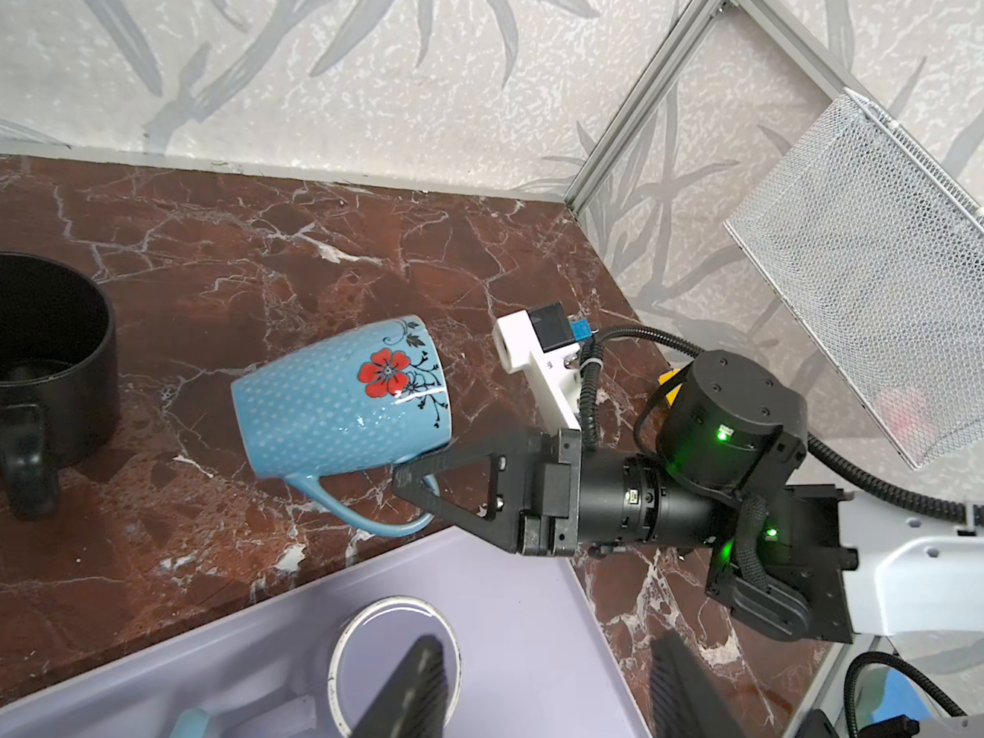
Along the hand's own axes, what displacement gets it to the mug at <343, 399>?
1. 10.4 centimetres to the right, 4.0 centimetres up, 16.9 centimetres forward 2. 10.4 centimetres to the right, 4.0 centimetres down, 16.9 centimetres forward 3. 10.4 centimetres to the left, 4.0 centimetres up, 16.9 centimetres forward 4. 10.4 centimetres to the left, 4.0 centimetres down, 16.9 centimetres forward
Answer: 4.
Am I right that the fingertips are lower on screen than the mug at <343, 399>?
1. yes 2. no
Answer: 1.
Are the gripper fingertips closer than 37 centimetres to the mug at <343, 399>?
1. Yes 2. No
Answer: 1.
